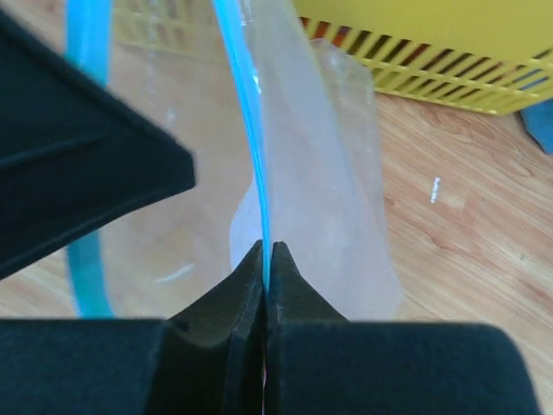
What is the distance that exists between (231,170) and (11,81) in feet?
0.89

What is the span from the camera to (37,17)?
360 millimetres

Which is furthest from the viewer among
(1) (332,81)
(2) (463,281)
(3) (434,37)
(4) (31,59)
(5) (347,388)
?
(2) (463,281)

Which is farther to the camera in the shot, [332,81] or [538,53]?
[332,81]

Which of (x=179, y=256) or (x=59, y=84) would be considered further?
(x=179, y=256)

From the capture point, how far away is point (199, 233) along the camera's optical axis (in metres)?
0.35

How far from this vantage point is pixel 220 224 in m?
0.35

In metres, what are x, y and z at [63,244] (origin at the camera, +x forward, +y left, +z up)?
(0.106, 0.054, -0.010)

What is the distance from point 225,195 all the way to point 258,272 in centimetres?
25.0

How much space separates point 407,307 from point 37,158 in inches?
13.07

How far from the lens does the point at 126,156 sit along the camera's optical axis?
11.7 cm

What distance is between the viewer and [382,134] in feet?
1.27

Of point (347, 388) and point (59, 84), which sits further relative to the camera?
point (59, 84)

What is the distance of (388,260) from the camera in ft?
1.21

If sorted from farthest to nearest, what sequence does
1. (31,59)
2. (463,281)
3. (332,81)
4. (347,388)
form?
1. (463,281)
2. (332,81)
3. (31,59)
4. (347,388)

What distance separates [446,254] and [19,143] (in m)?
0.36

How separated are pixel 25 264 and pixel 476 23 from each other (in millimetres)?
273

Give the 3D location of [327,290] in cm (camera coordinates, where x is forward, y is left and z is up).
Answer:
(32.5, -4.0, -6.5)

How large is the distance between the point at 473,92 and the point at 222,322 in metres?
0.35

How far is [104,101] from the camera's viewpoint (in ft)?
0.35

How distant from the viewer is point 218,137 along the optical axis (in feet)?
1.20

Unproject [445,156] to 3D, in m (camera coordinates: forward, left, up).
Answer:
(0.394, -0.165, 0.050)

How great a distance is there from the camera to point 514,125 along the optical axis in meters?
0.41
